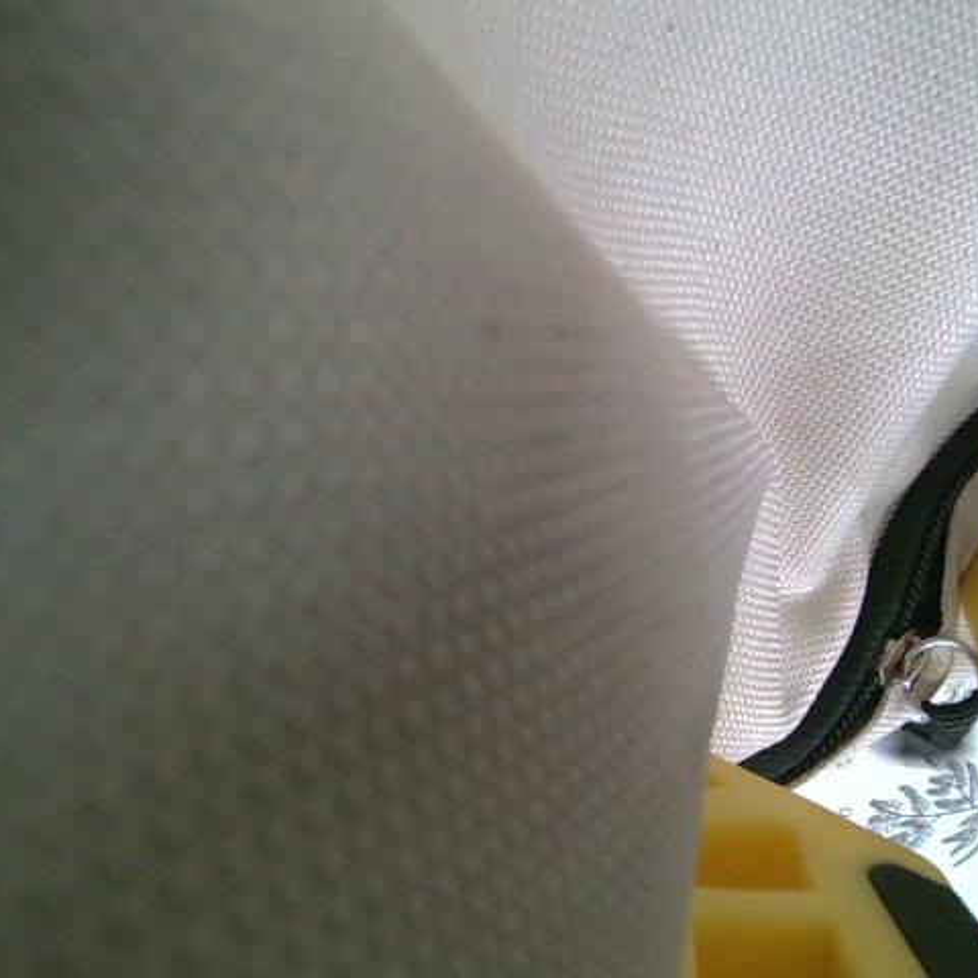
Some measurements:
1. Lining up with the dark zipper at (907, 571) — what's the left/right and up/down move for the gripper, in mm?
47 to the right; 8 up
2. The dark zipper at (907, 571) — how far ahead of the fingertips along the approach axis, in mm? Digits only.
34
